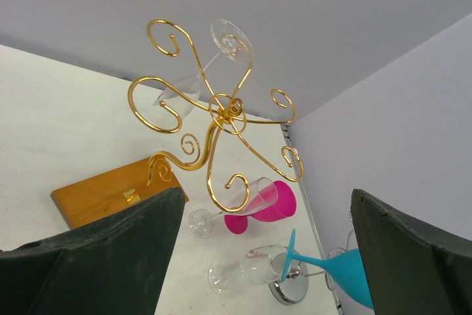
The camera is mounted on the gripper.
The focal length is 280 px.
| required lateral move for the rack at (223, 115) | left |
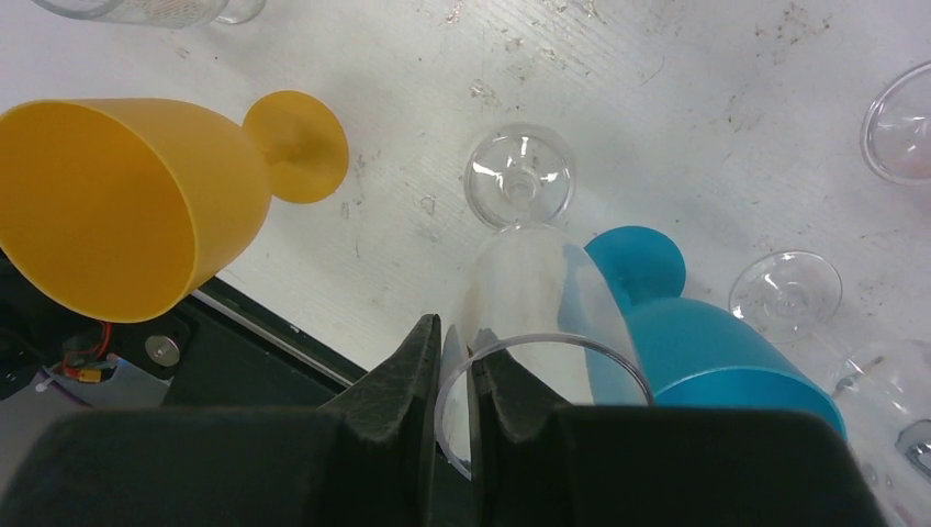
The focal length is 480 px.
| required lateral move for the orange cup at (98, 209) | left |
